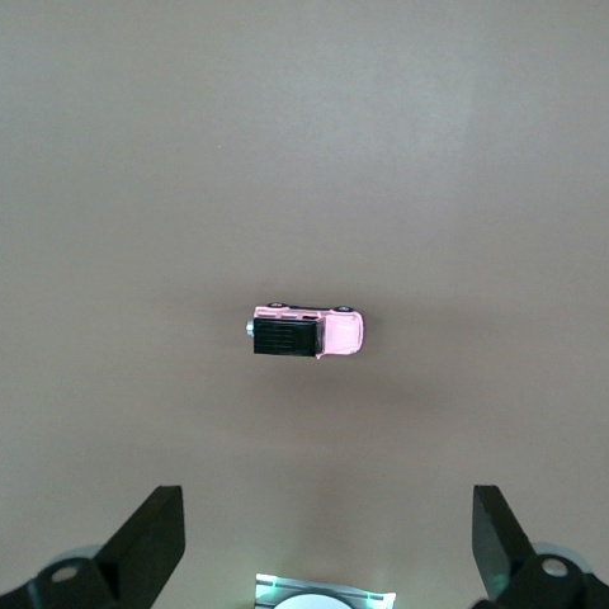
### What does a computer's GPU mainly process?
Graphics and parallel computations

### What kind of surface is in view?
It is a plain, smooth, greyish-beige surface.

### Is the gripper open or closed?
Open

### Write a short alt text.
A pink toy car with a black roof sits on a plain surface, with dark gripper fingers at the bottom corners.

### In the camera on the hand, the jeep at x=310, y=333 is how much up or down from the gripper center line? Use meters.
0.003 m up.

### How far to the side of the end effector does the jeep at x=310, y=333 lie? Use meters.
It's 0.046 m to the left.

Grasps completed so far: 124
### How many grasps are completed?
124 grasps

